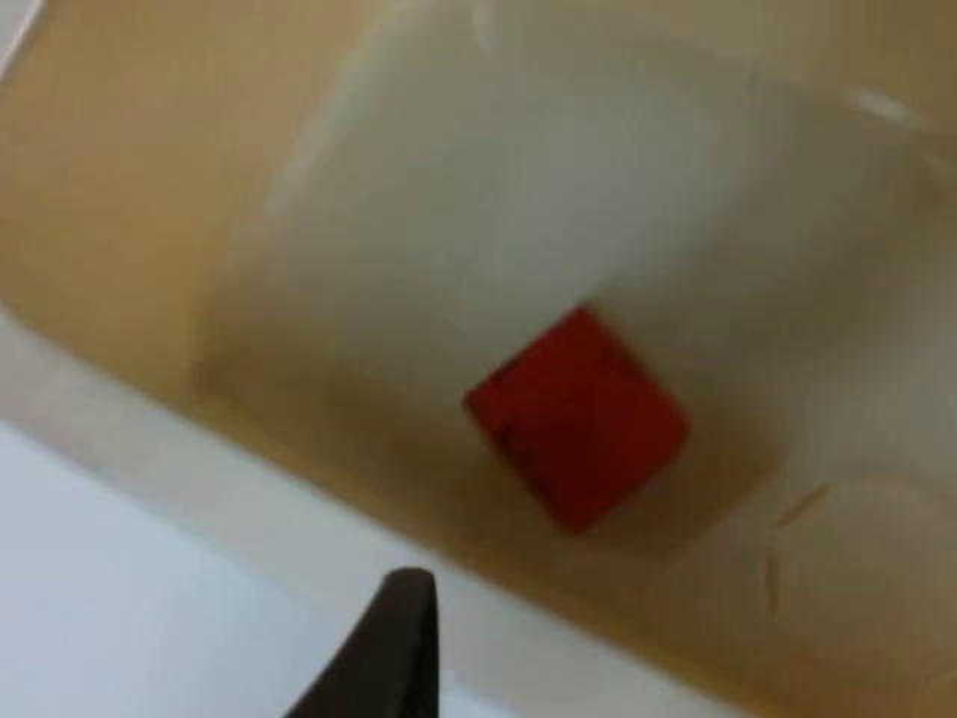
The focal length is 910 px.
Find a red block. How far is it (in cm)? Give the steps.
Position in the image: (573, 410)
Opposite edges: (524, 350), (636, 486)
Apparent size = √((636 - 524)² + (486 - 350)²) = 176 px
Physical size ≈ 6.1 cm
Distance from the camera = focal length × physical size / apparent size = 910 × 6.1 / 176 = 31.5 cm
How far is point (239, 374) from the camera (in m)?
0.344
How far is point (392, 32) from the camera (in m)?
0.371
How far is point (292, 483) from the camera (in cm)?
20.0
